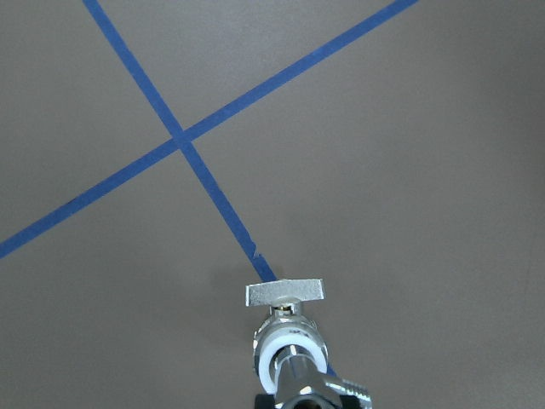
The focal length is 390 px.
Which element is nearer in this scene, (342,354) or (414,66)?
(342,354)

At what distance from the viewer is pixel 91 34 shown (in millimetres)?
309

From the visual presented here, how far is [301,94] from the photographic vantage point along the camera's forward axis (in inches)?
12.01

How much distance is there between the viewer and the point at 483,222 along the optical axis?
0.29 m

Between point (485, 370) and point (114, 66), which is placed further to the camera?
point (114, 66)

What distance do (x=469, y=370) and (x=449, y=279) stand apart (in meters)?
0.07

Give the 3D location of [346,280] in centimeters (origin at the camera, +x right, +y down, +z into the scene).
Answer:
(5.4, 5.7, 29.0)

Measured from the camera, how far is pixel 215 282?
0.948ft

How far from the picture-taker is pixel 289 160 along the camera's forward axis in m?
0.30

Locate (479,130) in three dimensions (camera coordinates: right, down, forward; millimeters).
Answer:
(160, -56, 303)

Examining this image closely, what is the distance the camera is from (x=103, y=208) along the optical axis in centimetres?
29.5

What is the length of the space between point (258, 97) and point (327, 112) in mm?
55

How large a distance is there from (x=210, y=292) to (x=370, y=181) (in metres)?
0.14

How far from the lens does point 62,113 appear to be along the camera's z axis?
30.2 centimetres

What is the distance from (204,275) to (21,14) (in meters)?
0.25

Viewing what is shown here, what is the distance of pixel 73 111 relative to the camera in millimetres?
302

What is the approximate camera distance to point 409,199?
11.67 inches

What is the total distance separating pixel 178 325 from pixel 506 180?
269mm

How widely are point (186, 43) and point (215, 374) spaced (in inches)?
9.89

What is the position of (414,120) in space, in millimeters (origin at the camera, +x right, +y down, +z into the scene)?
(109, -64, 303)

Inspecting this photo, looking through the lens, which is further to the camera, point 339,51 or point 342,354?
point 339,51
